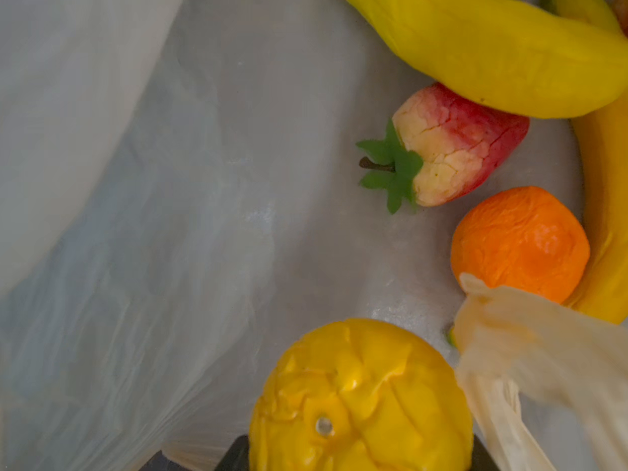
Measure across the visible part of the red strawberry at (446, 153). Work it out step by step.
Real span ≈ 5.0 cm
Endpoints: (403, 104), (476, 187)
Span in the image = √((476 − 403)² + (187 − 104)²) = 111 px
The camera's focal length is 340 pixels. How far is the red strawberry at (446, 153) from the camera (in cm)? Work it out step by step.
Distance from the camera = focal length × real span ÷ span in the image = 340 × 5.0 ÷ 111 = 15.3 cm
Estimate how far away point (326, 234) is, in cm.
19.4
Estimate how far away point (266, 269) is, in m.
0.197
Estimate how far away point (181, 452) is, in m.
0.199
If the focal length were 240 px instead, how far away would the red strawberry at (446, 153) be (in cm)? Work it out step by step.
Distance from the camera = focal length × real span ÷ span in the image = 240 × 5.0 ÷ 111 = 10.8 cm
